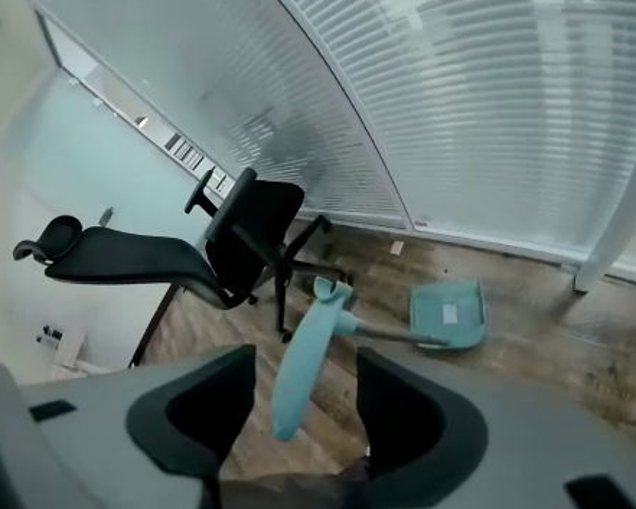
Q: Which is nearest the camera out of the spot at (385, 224) and the spot at (144, 199)?
A: spot at (385, 224)
Q: Is it the case that the spot at (381, 291) lies farther from the camera than the spot at (467, 193)? True or false?
A: True
Q: what depth is the spot at (170, 62) at
Give it in m. Digits only.
A: 0.544
Q: depth from camera for the spot at (136, 307)
Give it in m. Digits only.
A: 1.661
